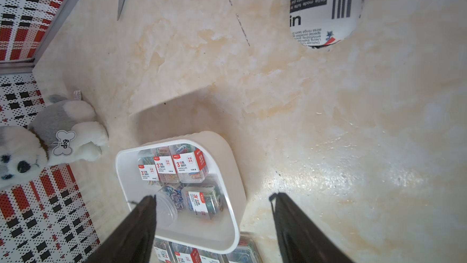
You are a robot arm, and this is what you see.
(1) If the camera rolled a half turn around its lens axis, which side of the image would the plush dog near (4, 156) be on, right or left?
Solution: Right.
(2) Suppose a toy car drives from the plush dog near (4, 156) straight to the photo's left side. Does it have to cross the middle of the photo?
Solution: No.
